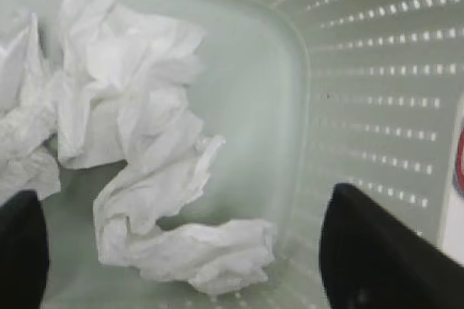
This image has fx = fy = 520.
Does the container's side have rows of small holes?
Yes, there are rows of small holes in its side.
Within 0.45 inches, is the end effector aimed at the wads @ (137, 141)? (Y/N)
N.
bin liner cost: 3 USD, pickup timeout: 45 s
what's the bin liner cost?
The bin liner cost is 3 USD.
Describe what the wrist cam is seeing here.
Crumpled white tissues lie in the bottom of a pale green perforated plastic bin, with dark, blurry gripper fingers at the lower left and right.
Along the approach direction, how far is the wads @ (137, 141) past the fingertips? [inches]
2.9
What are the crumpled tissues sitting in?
They're in a pale green plastic basket with perforated sides.
